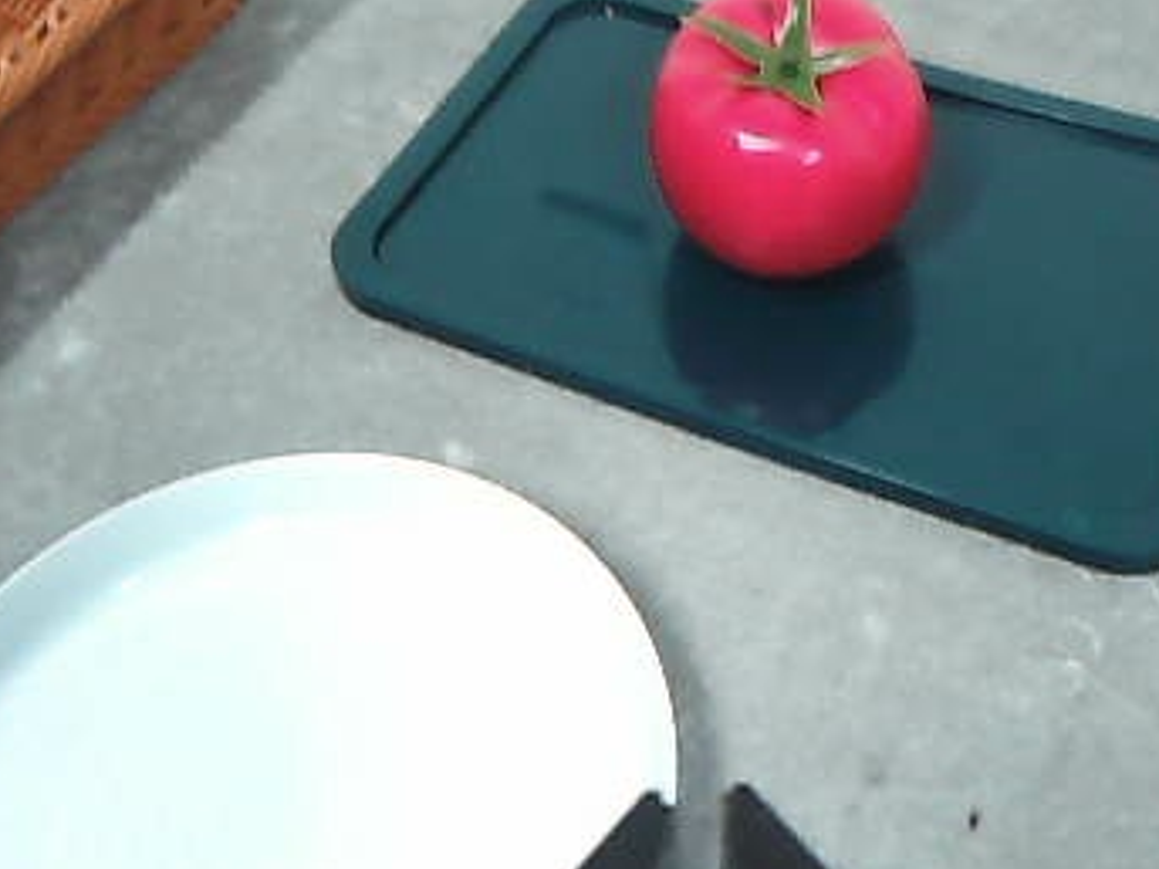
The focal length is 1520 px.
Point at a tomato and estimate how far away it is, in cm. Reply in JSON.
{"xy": [785, 126], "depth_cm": 39.8}
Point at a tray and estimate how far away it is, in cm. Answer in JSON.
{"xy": [1042, 363], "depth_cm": 42.6}
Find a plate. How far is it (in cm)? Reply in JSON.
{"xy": [238, 782], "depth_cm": 36.2}
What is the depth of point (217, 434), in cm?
43.1
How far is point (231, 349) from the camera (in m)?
0.449
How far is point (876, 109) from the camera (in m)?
0.404
